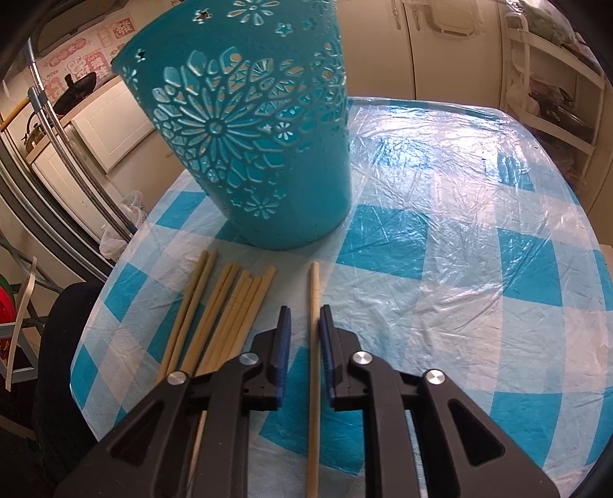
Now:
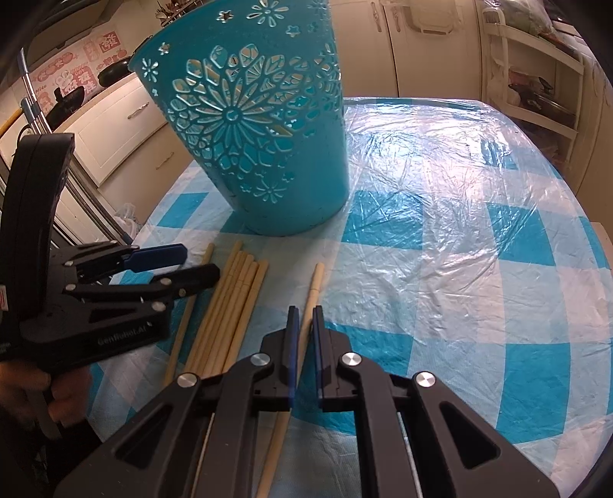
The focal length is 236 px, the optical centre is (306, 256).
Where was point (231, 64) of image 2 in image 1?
[211, 71]
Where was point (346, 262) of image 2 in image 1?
[338, 287]
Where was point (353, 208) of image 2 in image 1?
[353, 224]
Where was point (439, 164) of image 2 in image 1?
[451, 179]
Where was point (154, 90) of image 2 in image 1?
[138, 97]
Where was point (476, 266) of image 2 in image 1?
[477, 303]
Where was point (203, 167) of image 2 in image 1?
[193, 176]
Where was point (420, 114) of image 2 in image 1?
[436, 120]
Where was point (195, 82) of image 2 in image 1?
[175, 92]
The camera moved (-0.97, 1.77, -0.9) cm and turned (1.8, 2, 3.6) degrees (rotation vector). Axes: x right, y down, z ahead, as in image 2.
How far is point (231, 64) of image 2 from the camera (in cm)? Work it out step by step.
Same point in image 1: (211, 71)
Lens distortion: too large to triangulate
Estimated depth: about 7.2 cm
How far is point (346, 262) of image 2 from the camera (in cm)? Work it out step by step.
Same point in image 1: (338, 287)
Lens distortion: small
Corrected for the turn = (338, 287) rotated by (-1.8, -2, -3.6) degrees = (332, 293)
Disparity in y = 293 - 262 = 31 px
Pixels from centre = 293 - 256 = 37 px
Depth = (focal length * move down - pixels from centre * move ahead) / disparity = (236 * 1.77 - 37 * (-0.9)) / 31 = (417.72 - (-33.3)) / 31 = 451.02 / 31 = 14.5 cm
